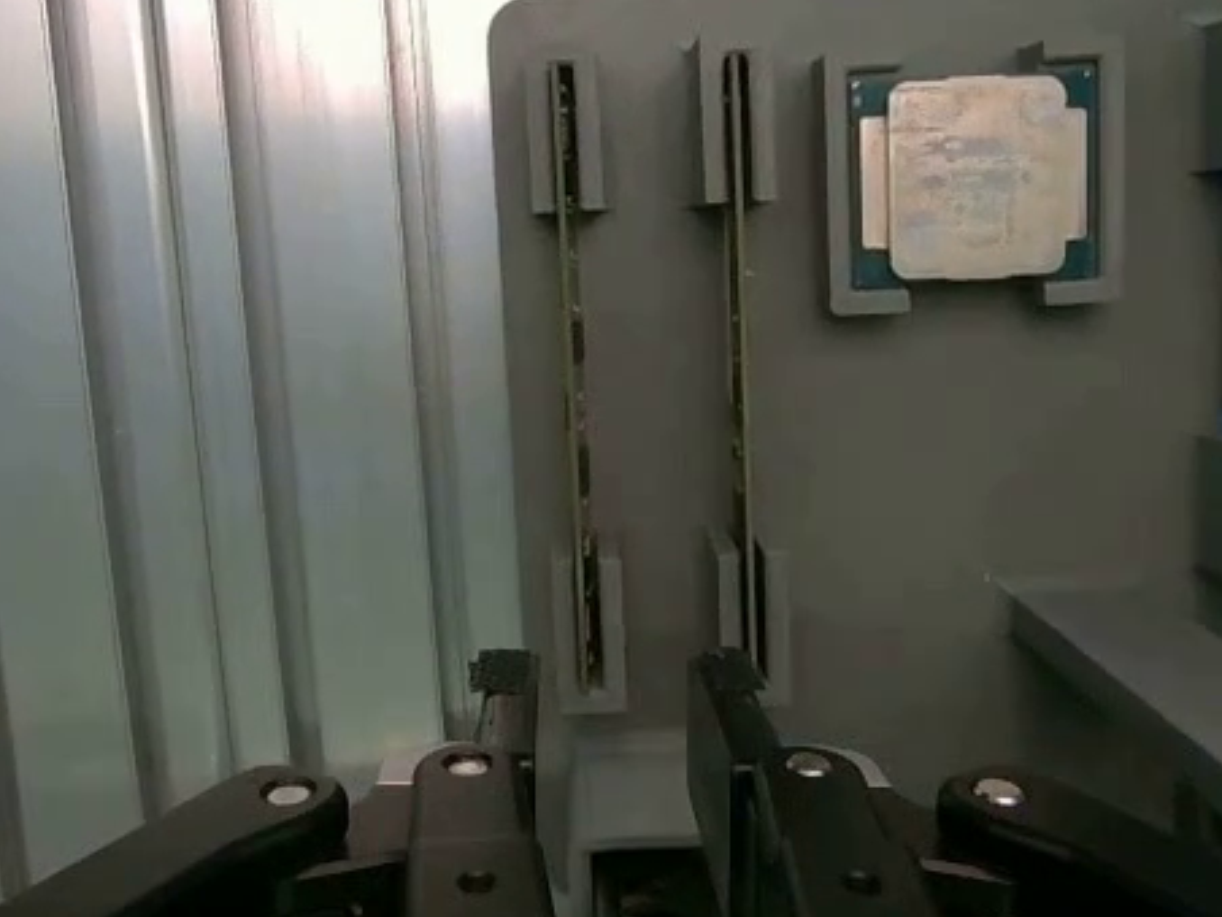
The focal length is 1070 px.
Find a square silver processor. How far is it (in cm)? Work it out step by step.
Pixel: (974, 160)
Edge pixels: (863, 178), (1085, 178)
Apparent size = 1085 − 863 = 222 px
Actual size ≈ 4.8 cm
Depth = focal length × actual size / apparent size = 1070 × 4.8 / 222 = 23.1 cm
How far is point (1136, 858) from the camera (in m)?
0.09
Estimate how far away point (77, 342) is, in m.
0.26
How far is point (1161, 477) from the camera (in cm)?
25.0
